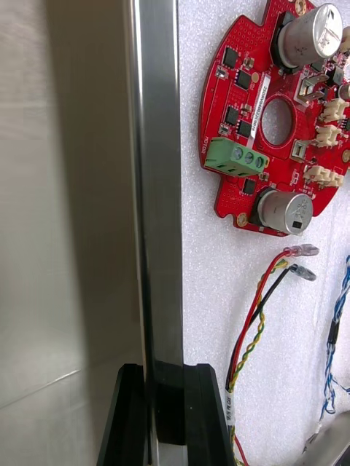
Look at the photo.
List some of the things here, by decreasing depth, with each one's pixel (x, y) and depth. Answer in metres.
blue and white wire: [328, 406], 0.278 m
white foam sheet: [278, 395], 0.210 m
red circuit board: [251, 41], 0.117 m

